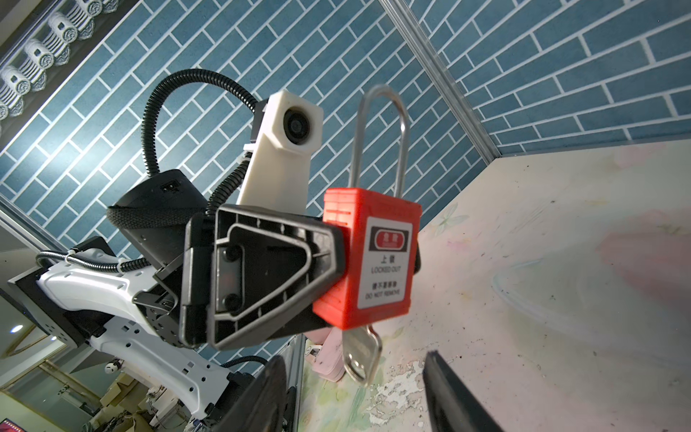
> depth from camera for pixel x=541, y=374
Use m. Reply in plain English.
Looking through the camera, pixel x=541, y=374 is about 0.247 m away.
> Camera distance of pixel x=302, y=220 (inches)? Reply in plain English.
The range from the camera to pixel x=302, y=220 is 3.7 in.
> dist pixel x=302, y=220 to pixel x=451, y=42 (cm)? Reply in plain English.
Pixel x=302, y=220 and pixel x=451, y=42 sit about 66.9 cm from each other.
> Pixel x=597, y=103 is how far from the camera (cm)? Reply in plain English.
The z-distance from the camera to pixel x=597, y=103 is 41.1 cm.
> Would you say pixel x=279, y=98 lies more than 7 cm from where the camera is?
yep
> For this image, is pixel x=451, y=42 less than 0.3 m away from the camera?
nope
